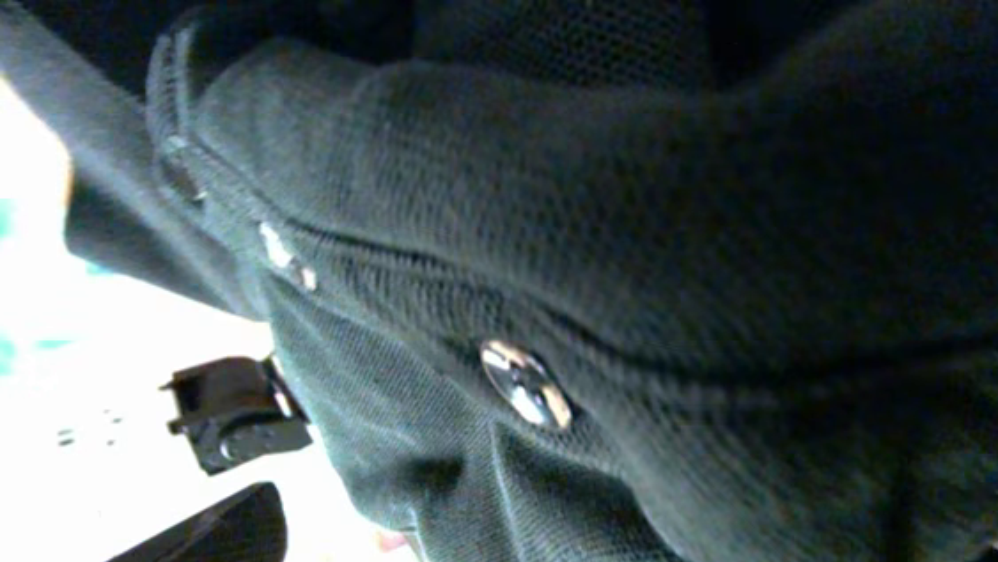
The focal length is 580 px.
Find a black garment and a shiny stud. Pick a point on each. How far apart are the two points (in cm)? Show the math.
Black garment: pixel (800, 211), depth ≈ 5.3 cm
Shiny stud: pixel (529, 383), depth ≈ 7.1 cm
Offset across the image ≈ 3.2 cm
Depth offset = 7.1 − 5.3 = 1.8 cm
Straight-line distance = √(offset across the image² + depth offset²) = √(3.2² + 1.8²) = 3.7 cm
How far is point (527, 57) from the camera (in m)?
0.071
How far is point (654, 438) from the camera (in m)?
0.062
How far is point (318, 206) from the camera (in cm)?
8.0
